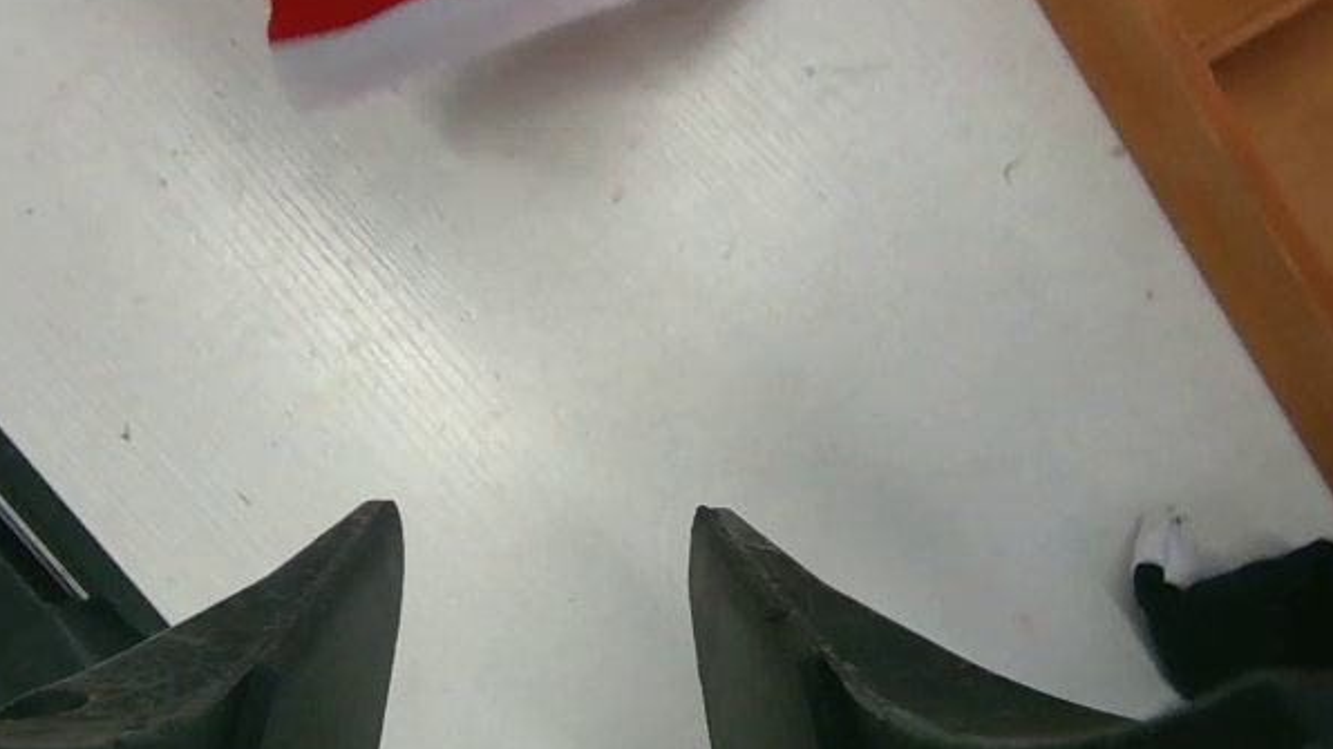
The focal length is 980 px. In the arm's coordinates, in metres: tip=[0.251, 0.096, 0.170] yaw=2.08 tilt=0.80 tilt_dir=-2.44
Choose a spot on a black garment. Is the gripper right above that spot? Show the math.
Black garment: at (1289, 613)
Spot straight below the gripper: (646, 421)
Offset right in the image ≈ 0.175 m
Offset up in the image ≈ -0.045 m
Image right, in the arm's axes = (cos(yaw), sin(yaw)) = (cos(2.08), sin(2.08)) = (-0.487, 0.873)
Image up, in the arm's axes = (-sin(yaw), cos(yaw)) = (-0.873, -0.487)
Move = offset right × image right + offset up × image up = 0.175 × (-0.487, 0.873) + (-0.045) × (-0.873, -0.487) = (-0.046, 0.175) m
New position = tip + move = (0.251, 0.096) + (-0.046, 0.175) = (0.205, 0.271) m
Distance to move = √((-0.046)² + 0.175²) = 0.181 m
Lined up (within 0.02 m)? 0.181 ≥ 0.02, so no
